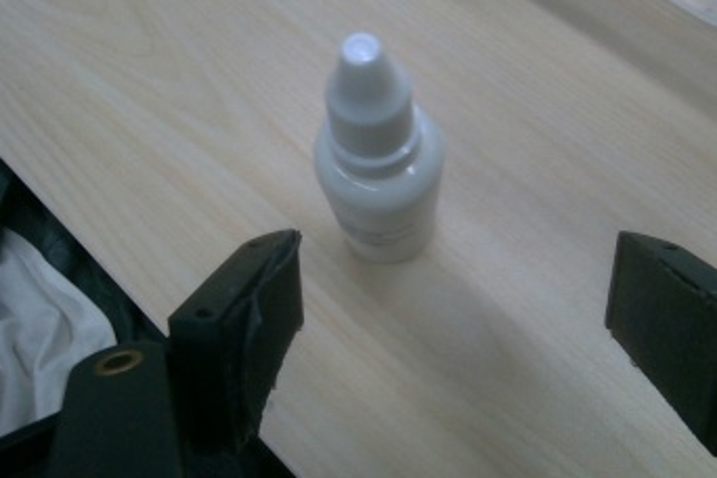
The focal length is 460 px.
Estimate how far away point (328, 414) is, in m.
0.134
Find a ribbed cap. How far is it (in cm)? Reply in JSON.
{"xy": [367, 89], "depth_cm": 7.8}
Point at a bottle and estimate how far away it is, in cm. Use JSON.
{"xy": [380, 143], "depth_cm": 9.0}
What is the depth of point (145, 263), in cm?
14.7
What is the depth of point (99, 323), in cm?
22.9
